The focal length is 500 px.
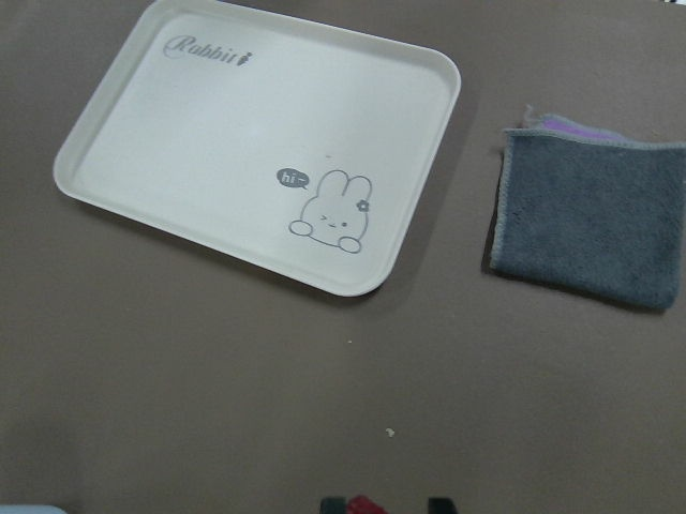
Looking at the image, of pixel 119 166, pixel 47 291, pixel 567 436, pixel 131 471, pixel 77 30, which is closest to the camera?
pixel 567 436

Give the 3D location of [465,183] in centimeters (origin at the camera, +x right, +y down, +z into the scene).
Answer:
(9.3, -5.5, 38.1)

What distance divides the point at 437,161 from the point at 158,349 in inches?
10.20

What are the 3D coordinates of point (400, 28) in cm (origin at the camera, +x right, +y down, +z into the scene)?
(4.9, -19.9, 43.4)

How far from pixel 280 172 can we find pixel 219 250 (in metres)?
0.081

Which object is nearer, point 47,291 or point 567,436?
point 567,436

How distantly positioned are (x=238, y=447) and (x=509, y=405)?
18.5 centimetres

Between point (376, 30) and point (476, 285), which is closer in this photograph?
point (476, 285)

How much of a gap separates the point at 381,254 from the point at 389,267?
1.7 centimetres

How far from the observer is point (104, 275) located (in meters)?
0.399

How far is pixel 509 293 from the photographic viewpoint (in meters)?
0.349

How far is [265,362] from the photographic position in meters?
0.358

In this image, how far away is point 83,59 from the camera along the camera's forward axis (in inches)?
18.84

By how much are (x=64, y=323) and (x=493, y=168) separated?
1.170ft

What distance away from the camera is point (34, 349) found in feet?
1.270

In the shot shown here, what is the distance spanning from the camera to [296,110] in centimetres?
42.2

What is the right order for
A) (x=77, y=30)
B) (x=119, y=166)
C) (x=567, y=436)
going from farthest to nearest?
1. (x=77, y=30)
2. (x=119, y=166)
3. (x=567, y=436)

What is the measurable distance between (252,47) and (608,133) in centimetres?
30.8

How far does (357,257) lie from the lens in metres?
0.371

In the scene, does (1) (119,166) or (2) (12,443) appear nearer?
(2) (12,443)

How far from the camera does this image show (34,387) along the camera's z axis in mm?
377

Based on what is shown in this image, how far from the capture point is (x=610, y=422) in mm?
314

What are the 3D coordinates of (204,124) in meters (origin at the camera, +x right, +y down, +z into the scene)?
(-0.122, -0.114, 0.432)
